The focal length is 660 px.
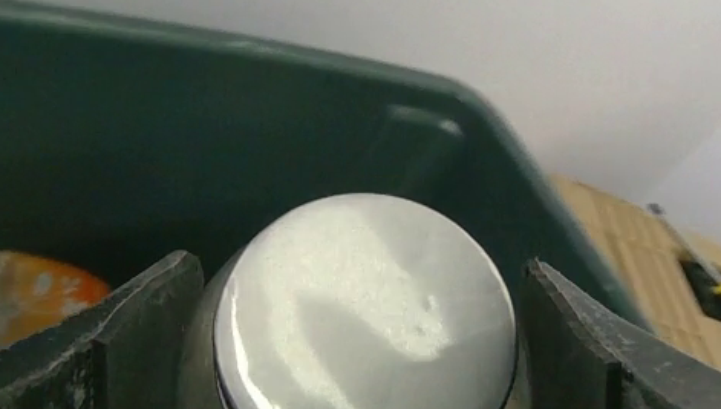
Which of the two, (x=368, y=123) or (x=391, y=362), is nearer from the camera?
(x=391, y=362)

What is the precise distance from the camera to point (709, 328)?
49.9 centimetres

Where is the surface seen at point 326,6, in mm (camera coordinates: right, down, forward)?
(-16, -93, 311)

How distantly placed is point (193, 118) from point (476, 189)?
0.117 metres

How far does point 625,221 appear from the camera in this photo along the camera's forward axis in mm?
554

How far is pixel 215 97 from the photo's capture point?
8.99 inches

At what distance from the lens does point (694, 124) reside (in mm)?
708

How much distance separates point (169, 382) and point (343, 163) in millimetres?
171

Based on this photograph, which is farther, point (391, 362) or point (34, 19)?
point (34, 19)

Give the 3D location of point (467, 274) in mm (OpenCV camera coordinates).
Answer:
(20, 13, 125)

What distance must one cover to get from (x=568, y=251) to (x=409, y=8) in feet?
0.524

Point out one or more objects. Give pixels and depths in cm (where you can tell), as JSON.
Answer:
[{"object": "clear bottle", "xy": [366, 336]}, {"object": "dark green bin", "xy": [52, 115], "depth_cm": 20.4}]

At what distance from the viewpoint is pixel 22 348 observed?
0.312 feet

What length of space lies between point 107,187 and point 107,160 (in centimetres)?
1.3

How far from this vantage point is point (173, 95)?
0.722 ft

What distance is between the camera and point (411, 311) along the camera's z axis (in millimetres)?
119

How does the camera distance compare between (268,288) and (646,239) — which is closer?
(268,288)

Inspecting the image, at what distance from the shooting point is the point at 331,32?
1.068ft
